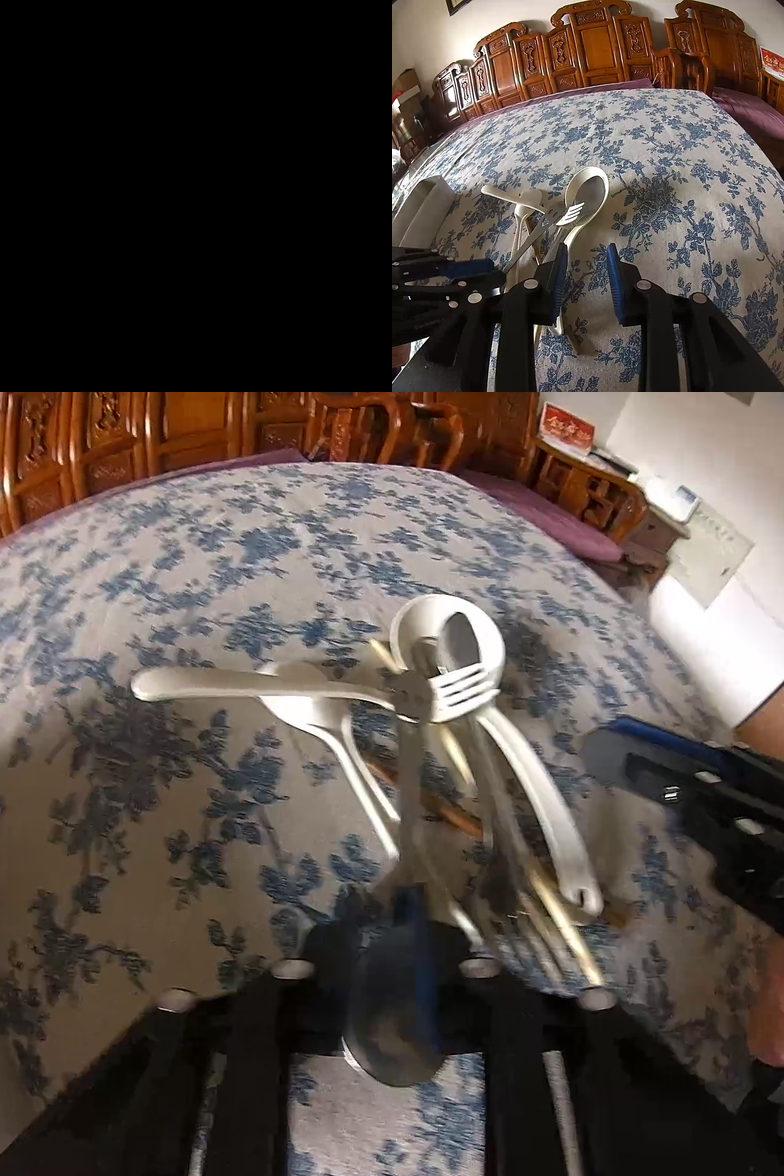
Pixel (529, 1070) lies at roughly 5 cm from the camera.
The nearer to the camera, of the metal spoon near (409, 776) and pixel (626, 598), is the metal spoon near (409, 776).
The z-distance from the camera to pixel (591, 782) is 18 cm.
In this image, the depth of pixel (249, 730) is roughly 15 cm.
